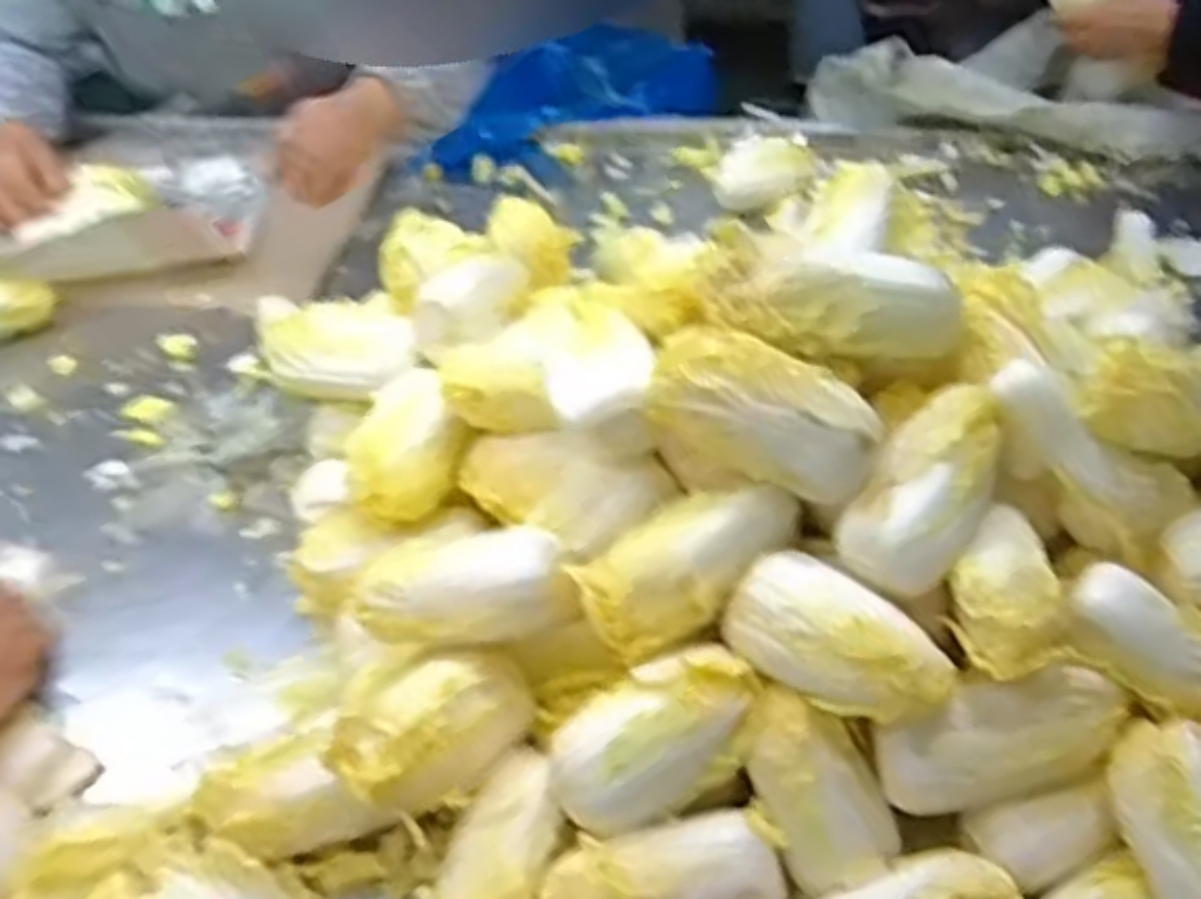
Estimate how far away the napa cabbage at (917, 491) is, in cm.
73.8
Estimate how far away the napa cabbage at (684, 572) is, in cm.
74.2
